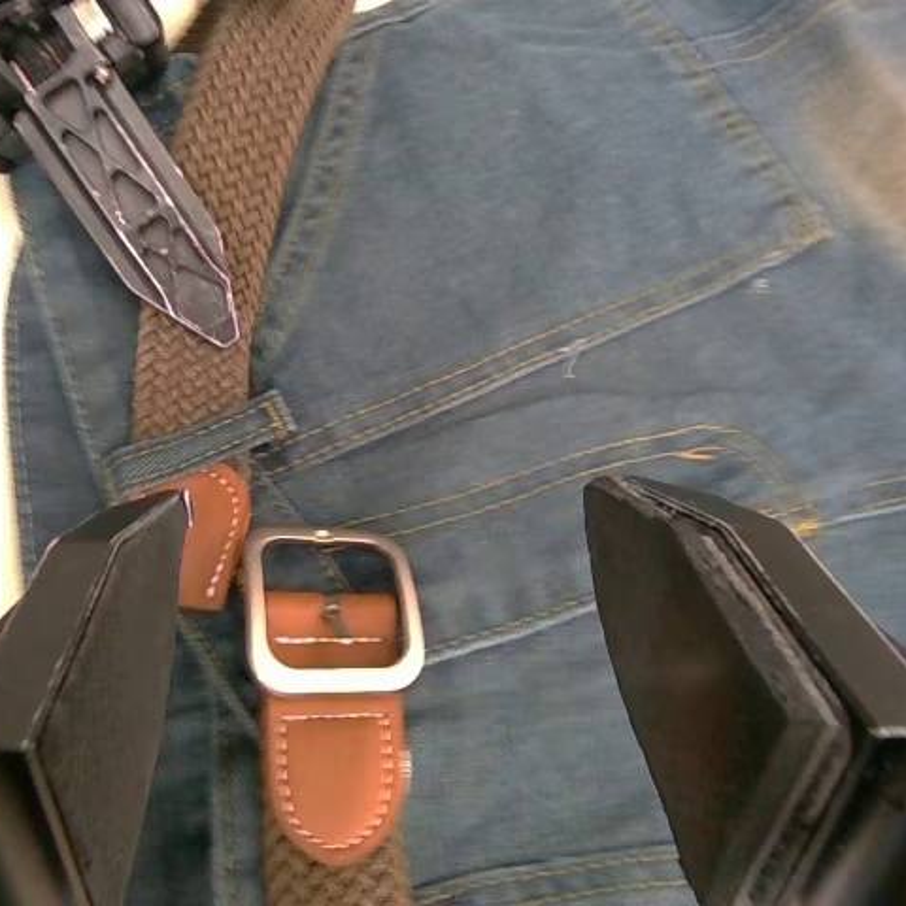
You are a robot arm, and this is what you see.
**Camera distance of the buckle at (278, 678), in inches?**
I'd say 5.6 inches.

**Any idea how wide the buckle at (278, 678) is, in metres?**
It measures about 0.036 metres.

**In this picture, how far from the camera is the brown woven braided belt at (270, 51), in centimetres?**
Roughly 21.3 centimetres.

